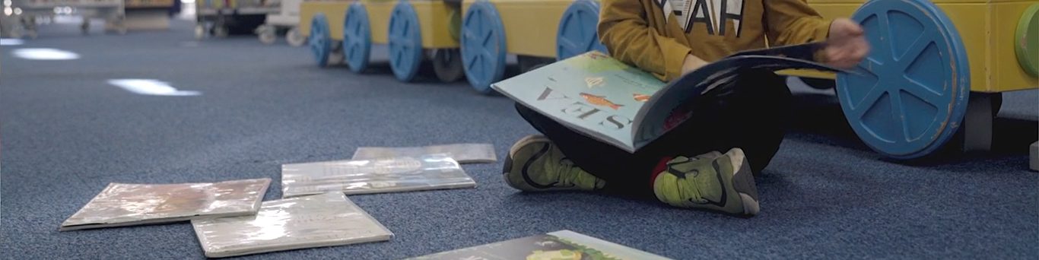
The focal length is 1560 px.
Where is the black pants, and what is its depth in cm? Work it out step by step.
Position in the image: (695, 136)
Edge pixels: (570, 159), (789, 109)
Span in the image = sqrt((789 - 570)^2 + (159 - 109)^2) = 225 px
Physical span ≈ 33.1 cm
Depth = focal length * physical span / span in the image = 1560 * 33.1 / 225 = 229.5 cm
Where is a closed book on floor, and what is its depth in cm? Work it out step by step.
Position in the image: (167, 203)
Edge pixels: (61, 223), (265, 192)
Span in the image = sqrt((265 - 61)^2 + (223 - 192)^2) = 206 px
Physical span ≈ 30.6 cm
Depth = focal length * physical span / span in the image = 1560 * 30.6 / 206 = 231.7 cm
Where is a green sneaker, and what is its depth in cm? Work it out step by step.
Position in the image: (710, 183)
Edge pixels: (653, 180), (757, 186)
Span in the image = sqrt((757 - 653)^2 + (186 - 180)^2) = 104 px
Physical span ≈ 14.5 cm
Depth = focal length * physical span / span in the image = 1560 * 14.5 / 104 = 217.5 cm
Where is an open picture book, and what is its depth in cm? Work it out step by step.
Position in the image: (638, 93)
Edge pixels: (491, 87), (831, 68)
Span in the image = sqrt((831 - 491)^2 + (87 - 68)^2) = 341 px
Physical span ≈ 48.9 cm
Depth = focal length * physical span / span in the image = 1560 * 48.9 / 341 = 223.7 cm
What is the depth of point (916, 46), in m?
2.51
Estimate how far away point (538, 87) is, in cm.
233.8
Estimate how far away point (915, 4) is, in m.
2.50
